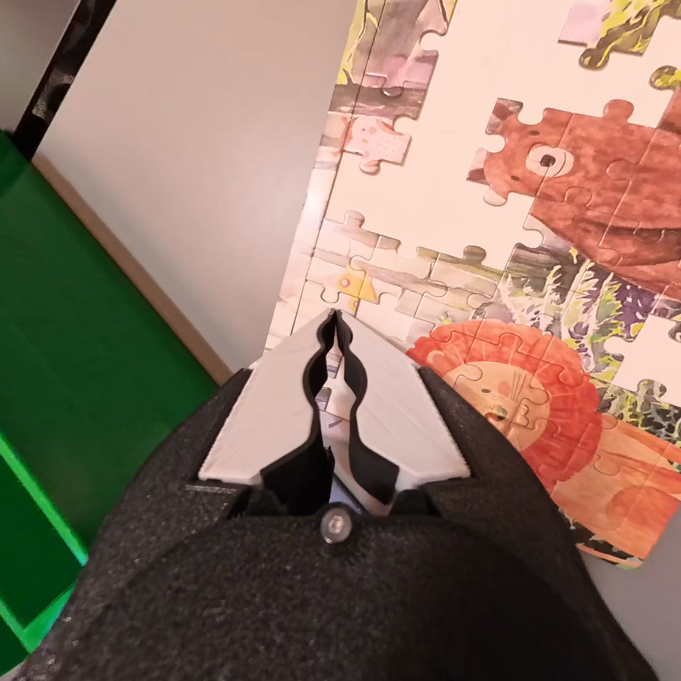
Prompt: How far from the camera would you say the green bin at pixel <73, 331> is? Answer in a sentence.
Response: The depth of the green bin at pixel <73, 331> is 13 centimetres.

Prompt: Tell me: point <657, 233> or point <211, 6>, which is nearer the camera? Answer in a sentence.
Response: From the camera's viewpoint, the closer of point <657, 233> and point <211, 6> is point <657, 233>.

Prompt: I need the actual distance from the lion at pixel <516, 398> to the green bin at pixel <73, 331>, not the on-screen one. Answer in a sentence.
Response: The lion at pixel <516, 398> and the green bin at pixel <73, 331> sit about 21 centimetres from each other.

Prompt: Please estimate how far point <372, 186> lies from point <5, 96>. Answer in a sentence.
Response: Between point <372, 186> and point <5, 96>, the distance is 25 centimetres.

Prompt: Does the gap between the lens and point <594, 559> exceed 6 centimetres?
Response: Yes

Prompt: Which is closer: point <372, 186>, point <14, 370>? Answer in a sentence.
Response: Between point <372, 186> and point <14, 370>, the one that comes first in depth is point <14, 370>.

